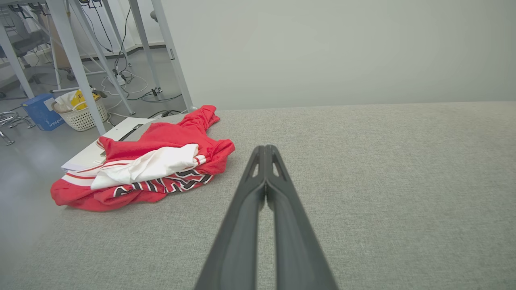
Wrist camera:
**Question:** If I flick the blue box at [47, 119] sideways toward whichever left-or-right border of the image is closest, does it go left or right? Format: JSON
**Answer:** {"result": "left"}

**Question:** Is the right half of the image free of the garment at [137, 162]? Format: JSON
**Answer:** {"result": "yes"}

**Question:** Which vertical rule-of-thirds line is the white basket at [78, 119] nearer to: left or right? Format: JSON
**Answer:** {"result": "left"}

